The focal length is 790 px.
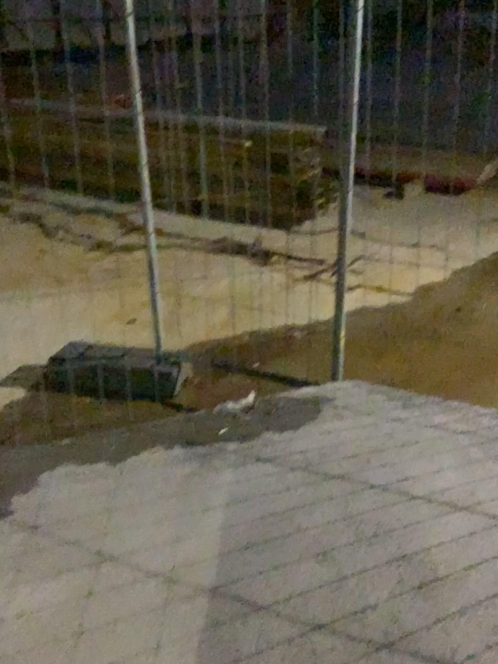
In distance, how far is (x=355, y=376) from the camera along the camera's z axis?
3958 mm

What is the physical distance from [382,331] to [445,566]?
2.33 metres

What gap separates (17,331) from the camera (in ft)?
14.1

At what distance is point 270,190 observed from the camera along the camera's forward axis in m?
3.09

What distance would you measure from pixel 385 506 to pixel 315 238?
119 centimetres

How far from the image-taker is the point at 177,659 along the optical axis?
1.85 metres

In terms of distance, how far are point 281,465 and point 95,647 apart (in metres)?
0.94

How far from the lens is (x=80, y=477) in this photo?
2.66 m

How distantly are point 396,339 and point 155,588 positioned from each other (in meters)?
2.47

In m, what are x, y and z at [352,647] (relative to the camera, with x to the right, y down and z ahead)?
(0.24, 0.75, 1.83)

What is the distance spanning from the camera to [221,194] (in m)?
3.23

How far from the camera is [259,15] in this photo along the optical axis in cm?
295

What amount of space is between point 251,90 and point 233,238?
57 cm

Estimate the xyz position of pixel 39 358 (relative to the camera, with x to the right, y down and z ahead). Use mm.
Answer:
(-1089, 135, 4118)

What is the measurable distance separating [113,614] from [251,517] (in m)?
0.53

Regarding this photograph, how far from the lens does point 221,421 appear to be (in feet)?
9.70

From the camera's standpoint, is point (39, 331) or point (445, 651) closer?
point (445, 651)

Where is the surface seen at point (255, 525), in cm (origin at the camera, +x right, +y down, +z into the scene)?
(2, 58, 233)

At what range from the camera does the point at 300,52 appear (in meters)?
2.82
